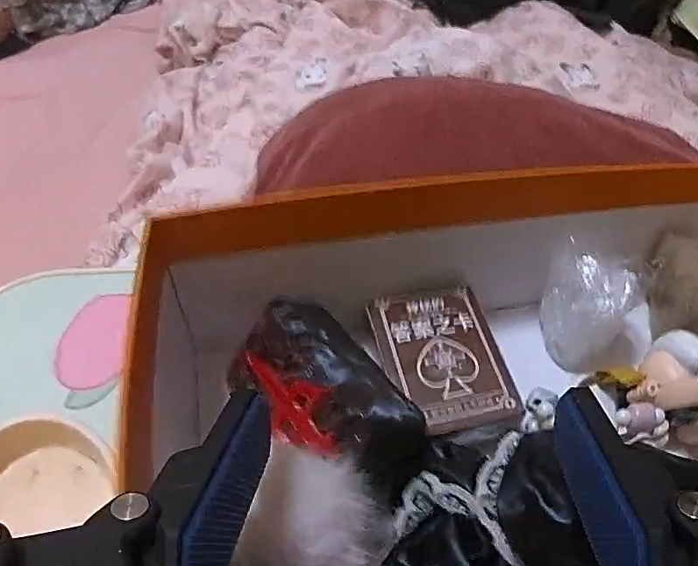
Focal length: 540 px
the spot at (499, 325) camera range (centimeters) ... 19.6
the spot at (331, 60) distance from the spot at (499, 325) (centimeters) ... 52.0
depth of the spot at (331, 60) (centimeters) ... 62.2
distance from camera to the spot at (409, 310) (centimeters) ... 17.0
